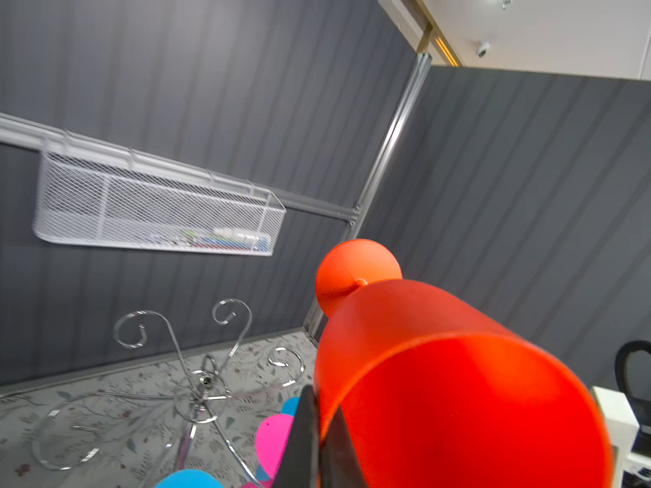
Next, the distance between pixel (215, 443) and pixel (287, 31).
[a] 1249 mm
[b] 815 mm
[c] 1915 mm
b
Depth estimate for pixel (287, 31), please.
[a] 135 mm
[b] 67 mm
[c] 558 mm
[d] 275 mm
c
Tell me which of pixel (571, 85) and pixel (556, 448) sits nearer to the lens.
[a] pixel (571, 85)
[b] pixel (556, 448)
b
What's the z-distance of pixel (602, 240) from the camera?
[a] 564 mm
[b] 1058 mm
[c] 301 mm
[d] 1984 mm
a
